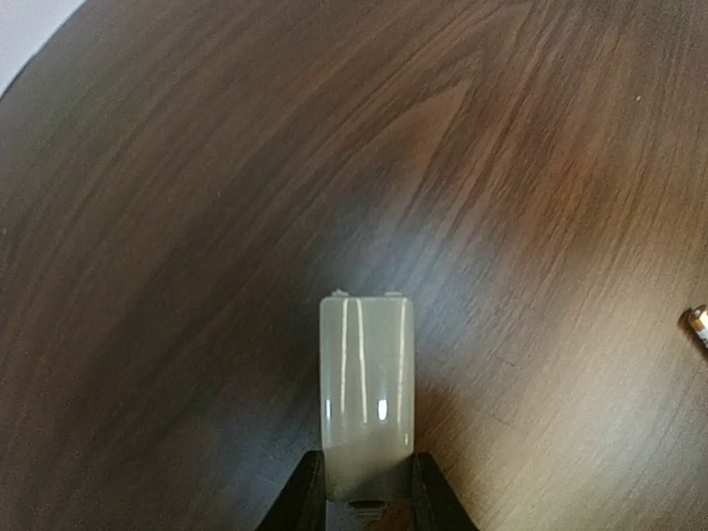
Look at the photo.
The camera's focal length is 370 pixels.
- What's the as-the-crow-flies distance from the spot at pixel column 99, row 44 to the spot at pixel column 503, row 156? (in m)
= 0.320
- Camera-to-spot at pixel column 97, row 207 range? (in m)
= 0.164
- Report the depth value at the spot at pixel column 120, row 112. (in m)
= 0.181
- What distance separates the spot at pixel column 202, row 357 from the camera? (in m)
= 0.136
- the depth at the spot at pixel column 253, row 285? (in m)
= 0.139
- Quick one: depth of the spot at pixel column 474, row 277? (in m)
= 0.128
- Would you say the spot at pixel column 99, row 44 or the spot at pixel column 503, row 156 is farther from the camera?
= spot at pixel column 99, row 44
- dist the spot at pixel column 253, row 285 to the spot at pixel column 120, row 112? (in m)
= 0.156
